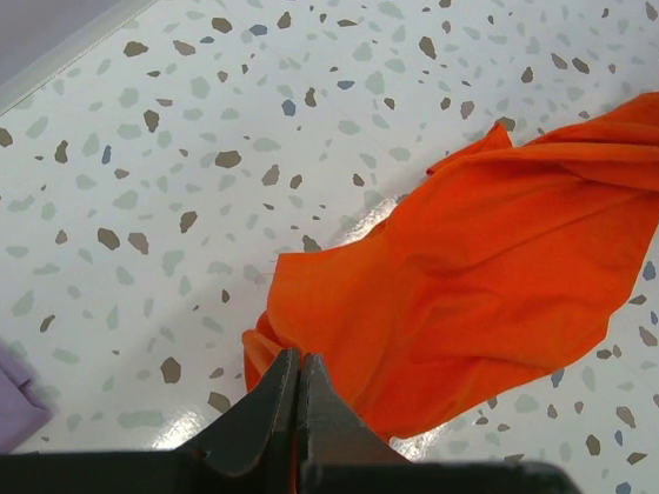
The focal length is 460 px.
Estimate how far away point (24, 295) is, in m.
0.332
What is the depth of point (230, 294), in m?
0.352
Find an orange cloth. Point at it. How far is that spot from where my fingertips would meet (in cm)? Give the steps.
Where the fingertips would meet: pixel (301, 360), depth ≈ 14.8 cm
Orange cloth: pixel (496, 275), depth ≈ 35.4 cm
Ahead = object depth − fingertip depth = 35.4 − 14.8 = 20.6 cm
Right of the fingertips ≈ 13.9 cm
Down from the fingertips ≈ -3.1 cm
Distance = √(ahead² + right² + down²) = √(20.6² + 13.9² + (-3.1)²) = 25.0 cm
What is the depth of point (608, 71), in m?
0.450
